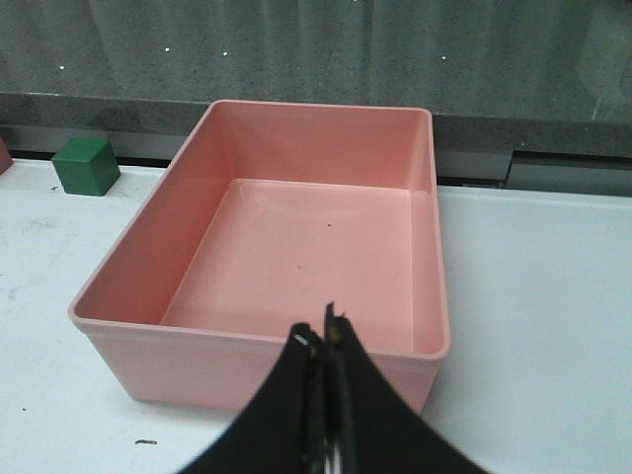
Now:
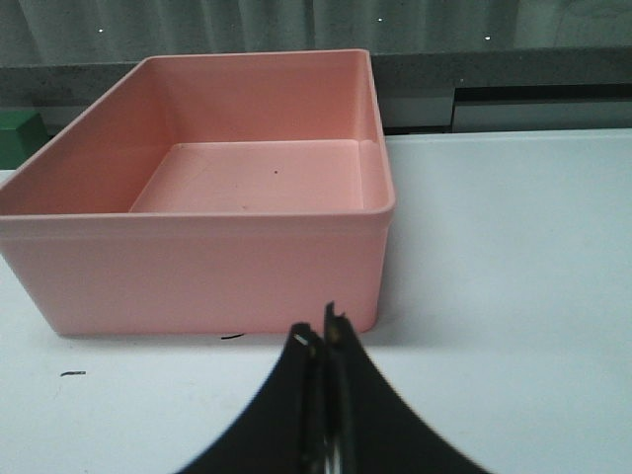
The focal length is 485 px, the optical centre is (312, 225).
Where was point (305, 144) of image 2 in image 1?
[358, 191]
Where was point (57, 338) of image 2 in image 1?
[132, 401]
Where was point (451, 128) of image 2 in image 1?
[506, 184]
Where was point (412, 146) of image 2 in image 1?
[464, 202]
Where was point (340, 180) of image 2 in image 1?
[390, 240]
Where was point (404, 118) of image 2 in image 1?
[458, 169]
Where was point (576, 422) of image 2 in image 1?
out of view
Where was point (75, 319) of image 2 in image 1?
[149, 391]
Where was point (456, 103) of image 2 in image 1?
[513, 160]
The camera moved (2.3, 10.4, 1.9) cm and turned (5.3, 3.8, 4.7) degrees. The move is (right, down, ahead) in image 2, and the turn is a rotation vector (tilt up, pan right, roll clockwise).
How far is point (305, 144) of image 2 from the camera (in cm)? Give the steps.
Match in image 1: (358, 191)
Lens distortion: small
With the camera's turn undone = (358, 191) rotated by (-5.3, -3.8, -4.7) degrees = (325, 234)
Shift in y = 234 - 144 = 90 px
Pixels from centre = 234 - 225 = 9 px
Depth = (focal length × move down - pixels from centre × move ahead) / shift = (485 × 10.4 - 9 × 1.9) / 90 = (5044 - 17.1) / 90 = 5026.9 / 90 = 55.9 cm
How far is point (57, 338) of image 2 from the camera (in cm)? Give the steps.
Match in image 1: (132, 401)
Lens distortion: small
With the camera's turn undone = (132, 401) rotated by (-5.3, -3.8, -4.7) degrees = (104, 476)
Shift in y = 476 - 338 = 138 px
Pixels from centre = 476 - 225 = 251 px
Depth = (focal length × move down - pixels from centre × move ahead) / shift = (485 × 10.4 - 251 × 1.9) / 138 = (5044 - 476.9) / 138 = 4567.1 / 138 = 33.1 cm
